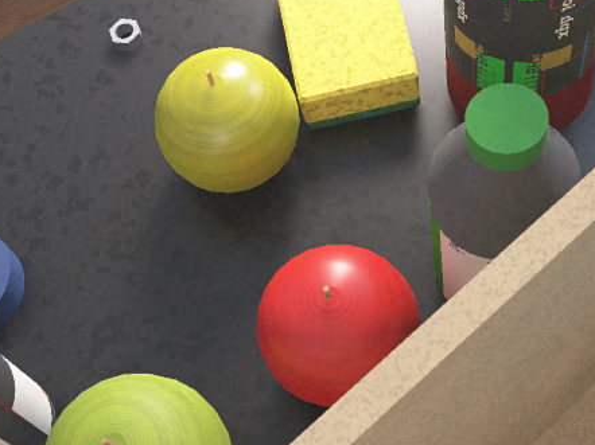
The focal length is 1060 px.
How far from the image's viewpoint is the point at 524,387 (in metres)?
0.37

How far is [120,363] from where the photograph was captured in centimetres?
52.5

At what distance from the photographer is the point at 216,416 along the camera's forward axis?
459 mm

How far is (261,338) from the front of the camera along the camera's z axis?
468 mm

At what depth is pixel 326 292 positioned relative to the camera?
442mm

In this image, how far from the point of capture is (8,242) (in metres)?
0.57

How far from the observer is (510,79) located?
49.9cm

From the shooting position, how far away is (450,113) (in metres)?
0.56
